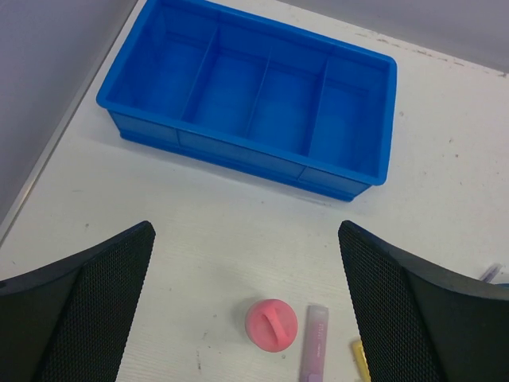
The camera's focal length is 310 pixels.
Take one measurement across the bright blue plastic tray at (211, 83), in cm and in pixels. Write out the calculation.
Actual size ≈ 34.7 cm
Edges: (117, 56), (390, 133)
Size in pixels = √((390 − 117)² + (133 − 56)²) = 284 px
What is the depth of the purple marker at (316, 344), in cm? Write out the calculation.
Actual size ≈ 2.4 cm
Edges: (305, 343), (325, 345)
Size in pixels = √((325 − 305)² + (345 − 343)²) = 20 px
Distance from the camera = focal length × actual size ÷ size in pixels = 310 × 2.4 ÷ 20 = 37.2 cm
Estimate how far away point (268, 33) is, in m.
0.424
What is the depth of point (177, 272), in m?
0.375
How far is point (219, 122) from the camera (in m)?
0.445
